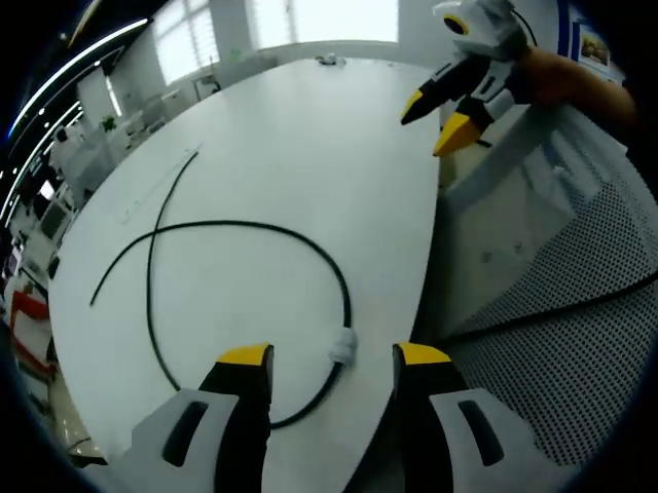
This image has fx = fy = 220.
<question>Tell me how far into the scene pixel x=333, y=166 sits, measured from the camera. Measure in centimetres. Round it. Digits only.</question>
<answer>34</answer>
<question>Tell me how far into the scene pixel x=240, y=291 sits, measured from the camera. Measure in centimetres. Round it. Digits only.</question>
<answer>23</answer>
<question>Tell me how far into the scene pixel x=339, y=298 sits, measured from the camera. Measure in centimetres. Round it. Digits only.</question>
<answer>22</answer>
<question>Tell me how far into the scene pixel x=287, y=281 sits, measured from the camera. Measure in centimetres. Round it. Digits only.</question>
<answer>23</answer>
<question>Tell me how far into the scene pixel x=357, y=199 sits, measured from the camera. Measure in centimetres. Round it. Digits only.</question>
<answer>29</answer>
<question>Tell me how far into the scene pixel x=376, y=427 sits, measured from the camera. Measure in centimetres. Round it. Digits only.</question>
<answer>14</answer>
